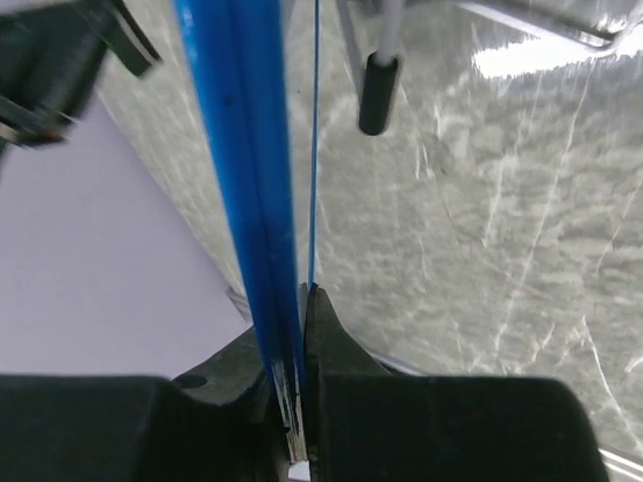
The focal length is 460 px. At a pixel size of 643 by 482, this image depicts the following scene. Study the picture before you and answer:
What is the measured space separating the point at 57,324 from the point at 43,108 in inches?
19.49

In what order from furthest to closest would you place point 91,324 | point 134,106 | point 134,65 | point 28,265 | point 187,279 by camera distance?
point 187,279 > point 91,324 > point 28,265 > point 134,106 > point 134,65

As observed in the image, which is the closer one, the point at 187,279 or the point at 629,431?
the point at 629,431

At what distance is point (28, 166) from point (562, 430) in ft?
2.317

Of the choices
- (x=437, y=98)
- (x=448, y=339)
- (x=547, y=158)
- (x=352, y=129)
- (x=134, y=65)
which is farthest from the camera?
(x=448, y=339)

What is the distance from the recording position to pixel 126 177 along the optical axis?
679 millimetres

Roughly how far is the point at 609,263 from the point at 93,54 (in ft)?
1.031

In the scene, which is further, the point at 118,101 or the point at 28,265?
the point at 28,265

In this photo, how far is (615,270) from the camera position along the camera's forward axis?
24.7 centimetres

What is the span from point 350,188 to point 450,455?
0.338 metres

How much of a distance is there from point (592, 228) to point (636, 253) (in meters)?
0.024

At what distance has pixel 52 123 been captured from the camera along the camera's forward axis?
0.266 metres

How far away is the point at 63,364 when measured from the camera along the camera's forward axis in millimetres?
665

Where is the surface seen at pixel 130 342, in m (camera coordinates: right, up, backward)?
(-0.304, -0.161, -0.724)

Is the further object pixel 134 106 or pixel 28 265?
pixel 28 265

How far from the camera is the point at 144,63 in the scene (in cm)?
27.2

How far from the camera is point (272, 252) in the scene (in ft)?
0.214

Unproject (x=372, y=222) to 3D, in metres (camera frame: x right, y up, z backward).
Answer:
(0.042, 0.015, -0.373)

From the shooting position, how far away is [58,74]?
0.256 m

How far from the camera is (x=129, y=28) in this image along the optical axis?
264 millimetres

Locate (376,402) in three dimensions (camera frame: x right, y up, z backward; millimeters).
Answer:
(4, -12, -33)

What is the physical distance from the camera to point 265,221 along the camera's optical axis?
0.062m

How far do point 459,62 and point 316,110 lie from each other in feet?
0.394
